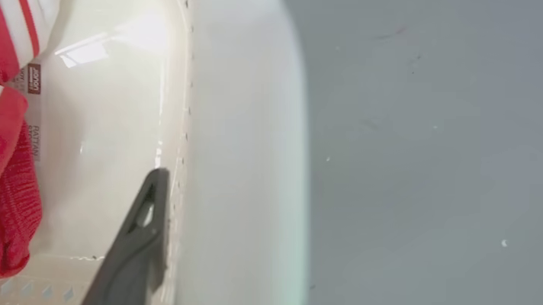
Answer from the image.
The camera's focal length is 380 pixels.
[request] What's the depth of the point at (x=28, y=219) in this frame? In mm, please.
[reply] 189 millimetres
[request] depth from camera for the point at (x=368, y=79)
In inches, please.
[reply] 8.0 inches
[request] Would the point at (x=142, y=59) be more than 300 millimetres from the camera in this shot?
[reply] no
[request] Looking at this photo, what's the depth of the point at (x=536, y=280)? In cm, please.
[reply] 23.6 centimetres
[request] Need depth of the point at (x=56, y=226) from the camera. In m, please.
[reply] 0.216 metres
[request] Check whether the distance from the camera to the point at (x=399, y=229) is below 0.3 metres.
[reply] yes
